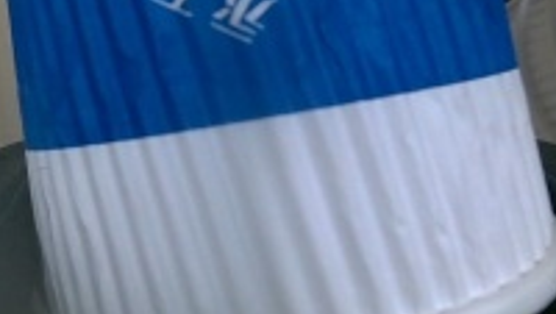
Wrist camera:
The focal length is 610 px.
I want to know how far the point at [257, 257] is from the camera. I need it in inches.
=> Depth: 2.4 inches.
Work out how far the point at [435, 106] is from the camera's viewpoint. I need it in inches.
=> Around 2.5 inches.
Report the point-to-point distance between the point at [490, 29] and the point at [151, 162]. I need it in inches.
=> That's roughly 1.5 inches.
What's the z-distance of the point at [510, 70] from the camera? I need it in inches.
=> Roughly 2.7 inches from the viewpoint.
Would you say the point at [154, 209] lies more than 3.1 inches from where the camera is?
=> No.
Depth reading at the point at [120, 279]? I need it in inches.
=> I'd say 2.5 inches.
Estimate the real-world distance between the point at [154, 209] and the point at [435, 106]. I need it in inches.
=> Approximately 1.2 inches.
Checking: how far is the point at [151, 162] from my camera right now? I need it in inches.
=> The depth is 2.4 inches.
